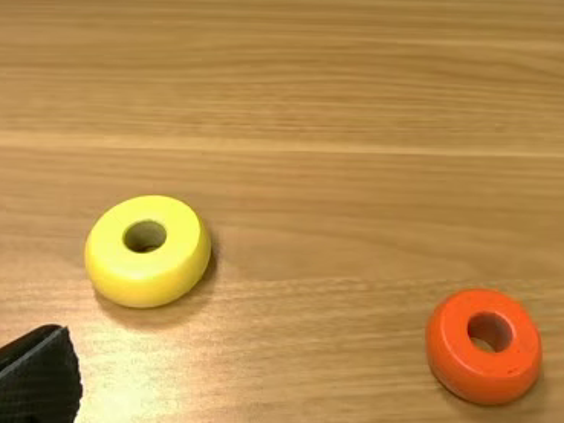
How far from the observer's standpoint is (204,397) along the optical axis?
0.729 feet

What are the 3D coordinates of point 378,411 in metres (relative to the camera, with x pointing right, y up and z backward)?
(0.035, -0.071, -0.218)

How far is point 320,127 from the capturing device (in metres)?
0.322

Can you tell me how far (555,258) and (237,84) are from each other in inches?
7.71

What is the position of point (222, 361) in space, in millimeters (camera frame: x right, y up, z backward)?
(-21, -55, -232)

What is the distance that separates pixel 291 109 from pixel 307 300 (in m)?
0.124

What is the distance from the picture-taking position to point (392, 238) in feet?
0.888

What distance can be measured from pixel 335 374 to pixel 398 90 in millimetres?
183

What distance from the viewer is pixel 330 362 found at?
23.1cm

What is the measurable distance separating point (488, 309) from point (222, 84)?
0.652 ft

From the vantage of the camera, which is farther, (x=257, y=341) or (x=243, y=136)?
(x=243, y=136)

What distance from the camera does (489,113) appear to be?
0.332 m

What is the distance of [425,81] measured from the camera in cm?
35.2

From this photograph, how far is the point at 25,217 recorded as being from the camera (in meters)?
0.277

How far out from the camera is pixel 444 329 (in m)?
0.218

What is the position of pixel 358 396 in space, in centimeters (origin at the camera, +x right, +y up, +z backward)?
(2.8, -6.7, -22.2)

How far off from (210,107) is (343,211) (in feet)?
0.332

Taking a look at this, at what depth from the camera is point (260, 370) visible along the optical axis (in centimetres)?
22.9

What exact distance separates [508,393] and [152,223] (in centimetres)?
15.0

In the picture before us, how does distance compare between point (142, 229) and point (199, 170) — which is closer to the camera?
point (142, 229)

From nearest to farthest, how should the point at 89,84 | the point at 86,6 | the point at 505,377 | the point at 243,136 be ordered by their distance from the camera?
1. the point at 505,377
2. the point at 243,136
3. the point at 89,84
4. the point at 86,6

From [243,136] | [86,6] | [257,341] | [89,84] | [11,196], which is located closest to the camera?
[257,341]

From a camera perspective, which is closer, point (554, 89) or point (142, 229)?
point (142, 229)
